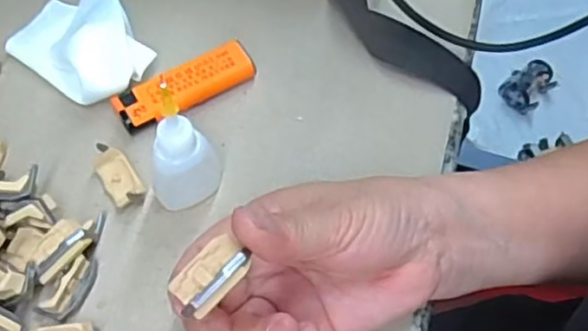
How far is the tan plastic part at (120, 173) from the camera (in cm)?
34.4
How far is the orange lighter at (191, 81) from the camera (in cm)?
37.0
